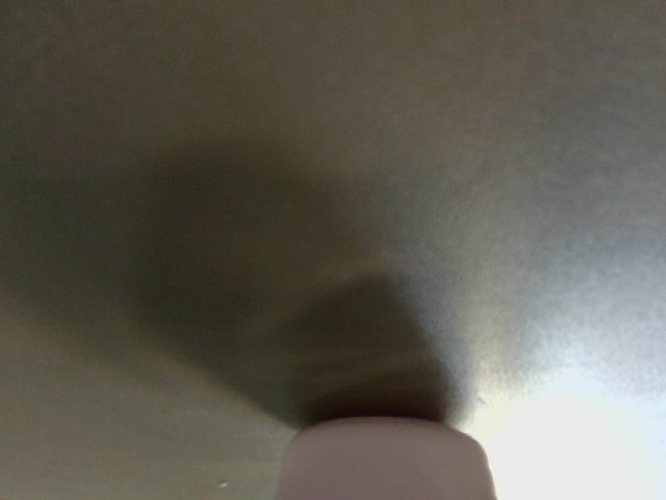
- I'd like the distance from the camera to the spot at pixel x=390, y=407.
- About 13.2 cm.
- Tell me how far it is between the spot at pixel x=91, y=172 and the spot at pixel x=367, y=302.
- About 5.1 cm.
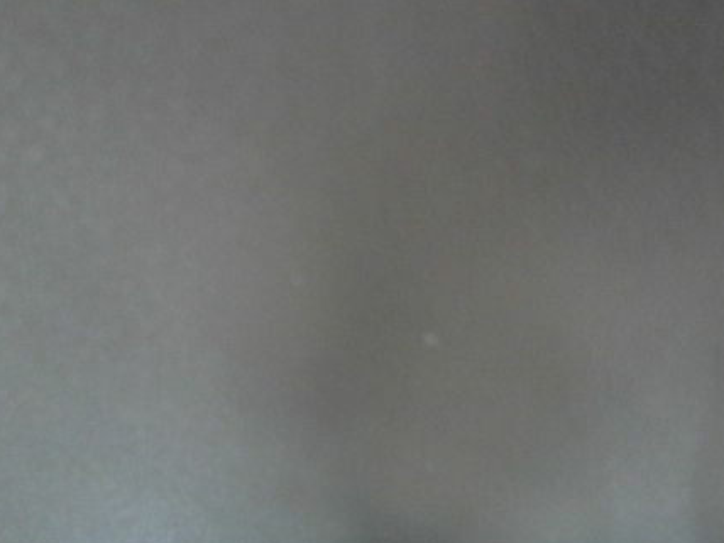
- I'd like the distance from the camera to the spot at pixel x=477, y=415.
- About 8.7 cm.
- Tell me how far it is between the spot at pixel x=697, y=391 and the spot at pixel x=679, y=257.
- About 2.2 cm.
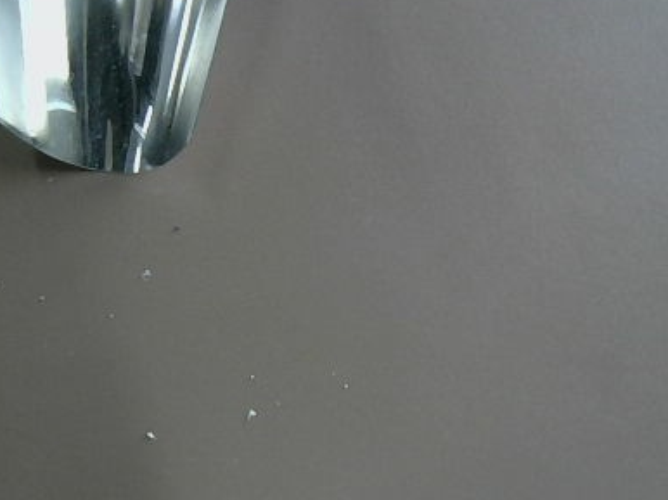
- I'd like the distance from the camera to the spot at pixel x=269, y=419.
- About 31.1 cm.
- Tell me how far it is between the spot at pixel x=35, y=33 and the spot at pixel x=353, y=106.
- About 11.5 cm.
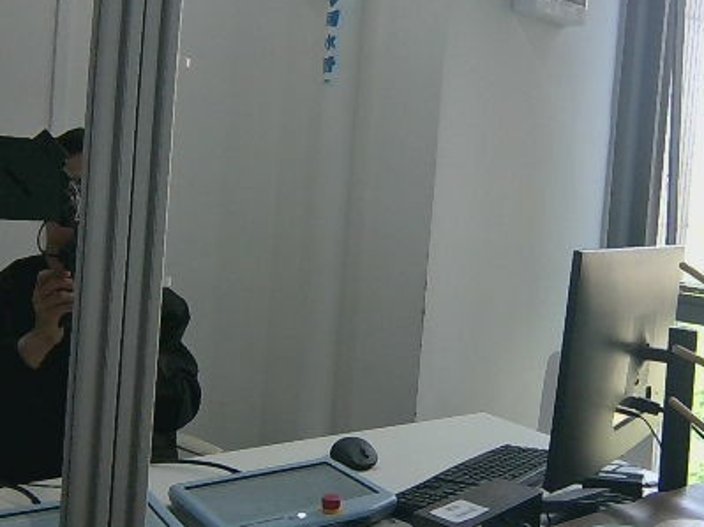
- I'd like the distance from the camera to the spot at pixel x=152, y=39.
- About 62.3 cm.
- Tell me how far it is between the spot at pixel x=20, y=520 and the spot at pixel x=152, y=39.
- About 77.2 cm.
